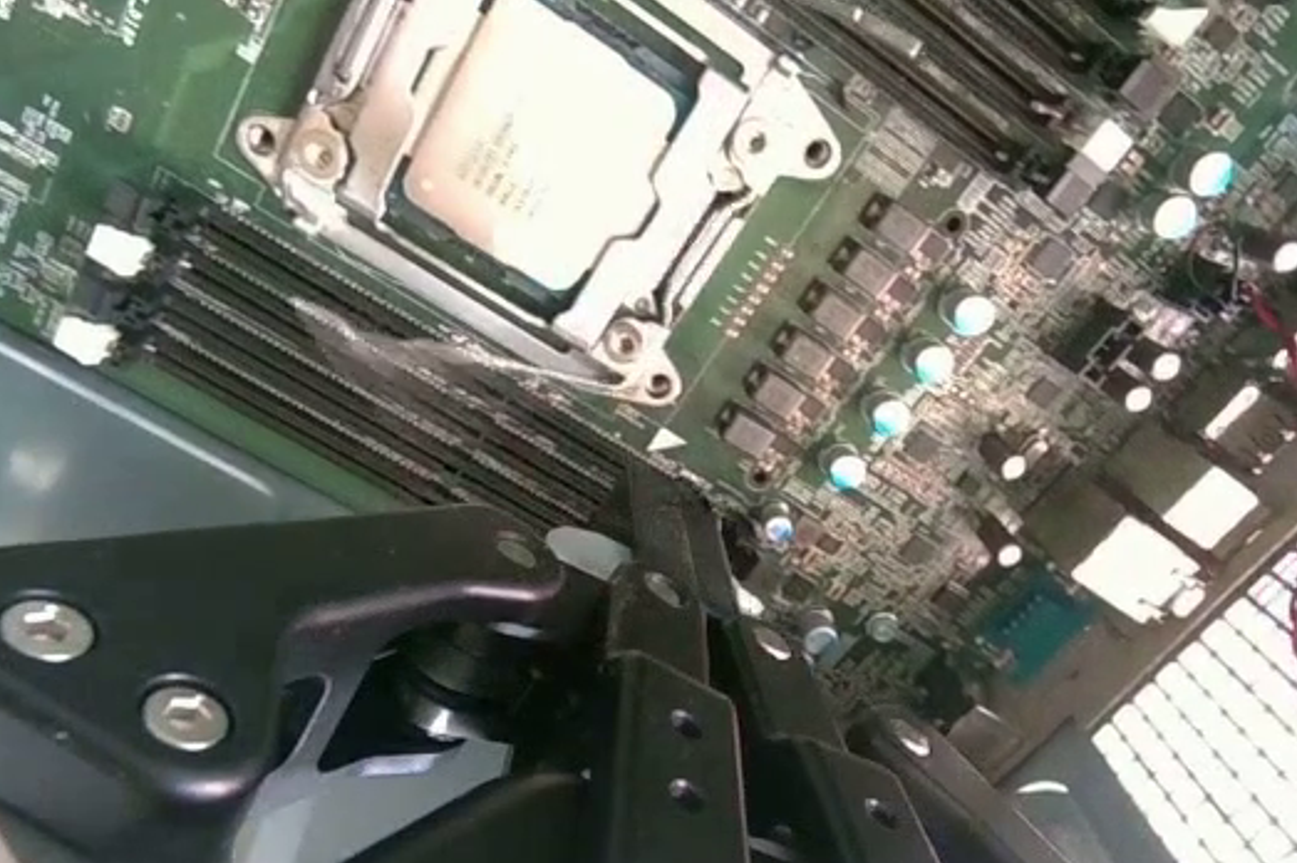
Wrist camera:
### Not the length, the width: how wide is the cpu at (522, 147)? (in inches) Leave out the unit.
1.8

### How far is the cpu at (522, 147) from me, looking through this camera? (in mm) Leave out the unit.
189

